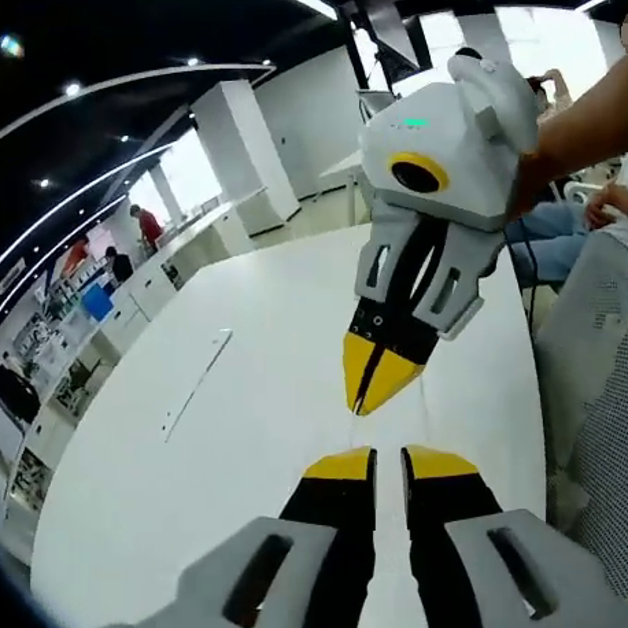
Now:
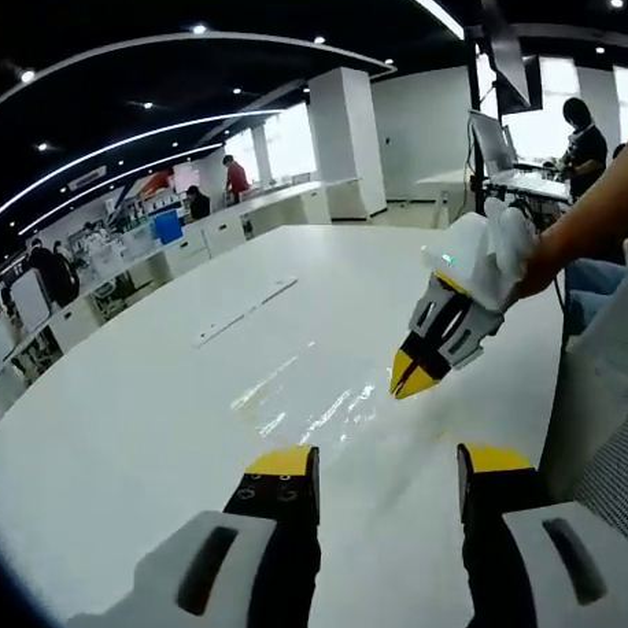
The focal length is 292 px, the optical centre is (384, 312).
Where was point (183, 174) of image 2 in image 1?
[97, 239]
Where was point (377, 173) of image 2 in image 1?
[282, 176]
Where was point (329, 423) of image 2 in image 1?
hidden
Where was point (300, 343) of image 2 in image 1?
[261, 409]
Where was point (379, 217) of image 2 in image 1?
[295, 219]
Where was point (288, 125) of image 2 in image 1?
[183, 155]
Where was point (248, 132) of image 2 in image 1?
[147, 174]
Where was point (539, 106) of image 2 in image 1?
[428, 65]
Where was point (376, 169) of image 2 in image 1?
[279, 172]
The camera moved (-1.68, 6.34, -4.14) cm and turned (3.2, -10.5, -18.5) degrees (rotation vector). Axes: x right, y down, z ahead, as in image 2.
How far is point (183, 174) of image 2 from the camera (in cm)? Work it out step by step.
Same point in image 1: (97, 239)
Lens distortion: too large to triangulate
Depth by eye: about 496.7 cm
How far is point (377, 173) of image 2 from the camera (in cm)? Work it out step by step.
Same point in image 1: (282, 176)
Lens distortion: too large to triangulate
Depth by eye: about 417.2 cm
